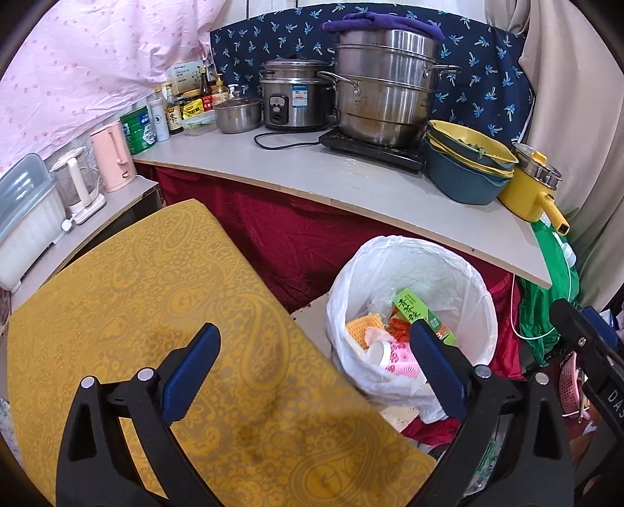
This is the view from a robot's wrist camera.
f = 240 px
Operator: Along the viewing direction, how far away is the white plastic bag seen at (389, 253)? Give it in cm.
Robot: 38.5
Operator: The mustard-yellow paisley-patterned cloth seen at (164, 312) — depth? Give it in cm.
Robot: 29.3
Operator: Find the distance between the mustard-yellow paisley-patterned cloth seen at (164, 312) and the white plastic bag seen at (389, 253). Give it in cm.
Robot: 36.5
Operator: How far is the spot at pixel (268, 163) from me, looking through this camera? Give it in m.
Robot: 0.560
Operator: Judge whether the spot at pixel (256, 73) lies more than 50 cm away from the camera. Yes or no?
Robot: Yes.
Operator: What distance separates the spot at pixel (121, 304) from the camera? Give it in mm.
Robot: 293
